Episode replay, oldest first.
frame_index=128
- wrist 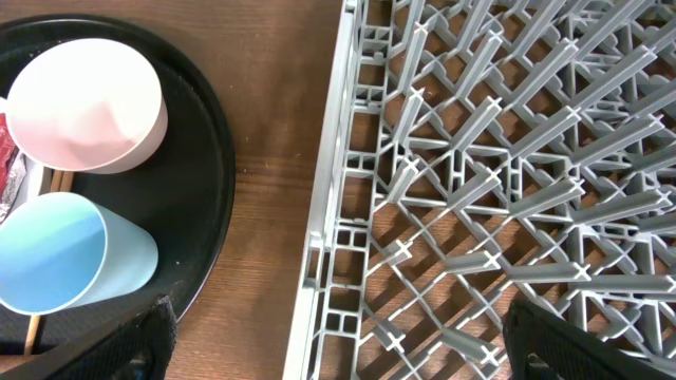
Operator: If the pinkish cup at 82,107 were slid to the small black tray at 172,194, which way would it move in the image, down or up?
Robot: Down
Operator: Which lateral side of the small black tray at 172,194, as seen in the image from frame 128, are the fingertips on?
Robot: Right
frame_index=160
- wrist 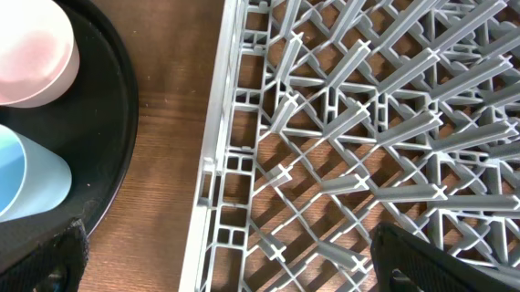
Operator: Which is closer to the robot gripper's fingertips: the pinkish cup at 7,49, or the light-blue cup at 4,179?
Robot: The light-blue cup
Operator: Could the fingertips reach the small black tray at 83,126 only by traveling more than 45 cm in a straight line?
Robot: No
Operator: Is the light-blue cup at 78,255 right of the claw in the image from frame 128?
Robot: No
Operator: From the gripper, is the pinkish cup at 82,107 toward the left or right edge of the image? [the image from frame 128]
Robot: Left
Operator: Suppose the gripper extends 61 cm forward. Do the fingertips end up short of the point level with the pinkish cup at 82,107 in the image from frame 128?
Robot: No
